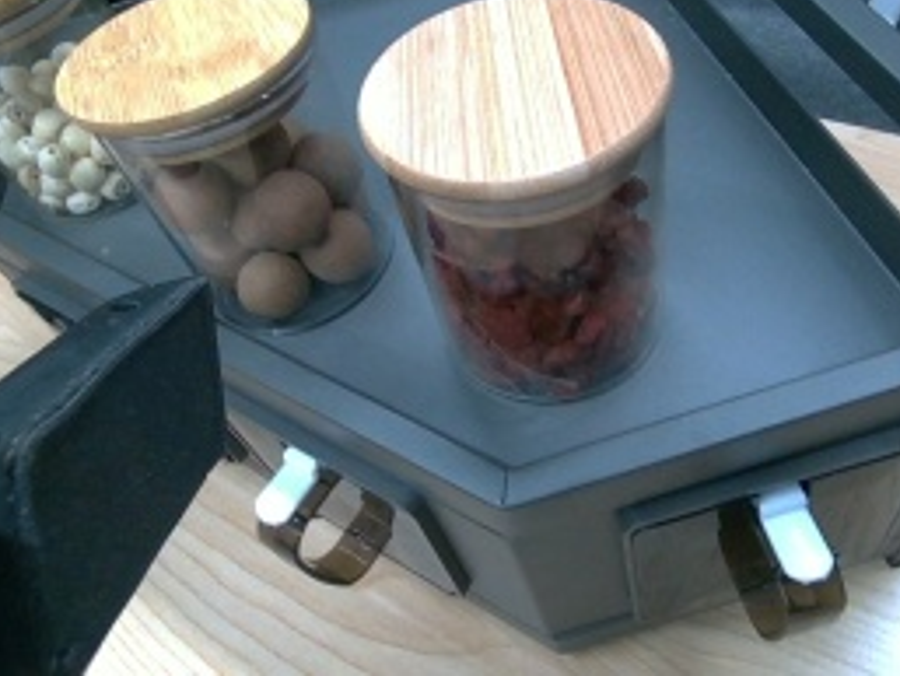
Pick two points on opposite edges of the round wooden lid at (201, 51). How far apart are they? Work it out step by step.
Real size ≈ 6.3 cm
Edge pixels: (59, 105), (309, 11)
Apparent size = √((309 - 59)² + (105 - 11)²) = 267 px
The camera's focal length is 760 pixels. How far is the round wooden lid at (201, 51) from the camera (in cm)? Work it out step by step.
Depth = focal length · real size / apparent size = 760 · 6.3 / 267 = 17.9 cm
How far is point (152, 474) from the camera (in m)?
0.078
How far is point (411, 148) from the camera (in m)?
0.149
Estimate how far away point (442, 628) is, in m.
0.282
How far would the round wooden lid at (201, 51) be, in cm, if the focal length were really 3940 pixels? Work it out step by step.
Depth = focal length · real size / apparent size = 3940 · 6.3 / 267 = 93.0 cm
